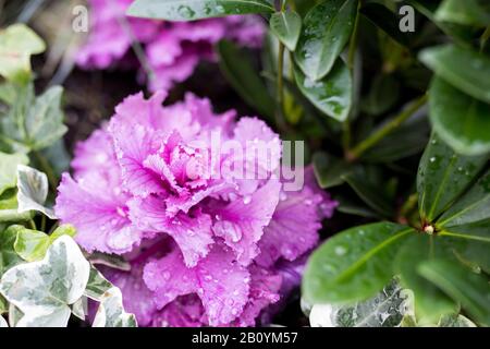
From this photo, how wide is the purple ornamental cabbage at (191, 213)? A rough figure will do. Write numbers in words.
six inches
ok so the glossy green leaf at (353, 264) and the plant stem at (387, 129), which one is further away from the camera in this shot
the plant stem
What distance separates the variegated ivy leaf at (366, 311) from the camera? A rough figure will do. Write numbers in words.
twenty-two inches
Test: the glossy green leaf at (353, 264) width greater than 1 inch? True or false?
true
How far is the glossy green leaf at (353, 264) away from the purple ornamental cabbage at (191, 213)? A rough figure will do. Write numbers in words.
five inches
